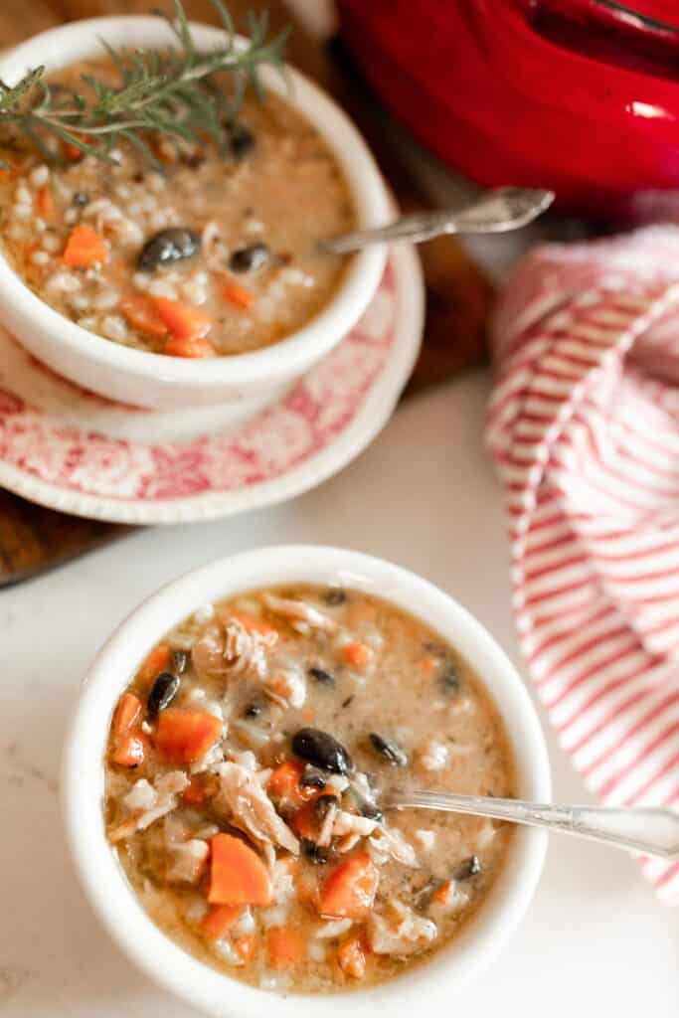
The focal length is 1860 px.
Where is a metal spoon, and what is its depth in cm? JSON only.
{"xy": [453, 220], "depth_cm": 55.9}
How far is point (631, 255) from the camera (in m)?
0.586
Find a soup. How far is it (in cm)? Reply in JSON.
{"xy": [305, 787], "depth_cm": 48.7}
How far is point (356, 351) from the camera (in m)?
0.587
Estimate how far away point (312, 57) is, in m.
0.632
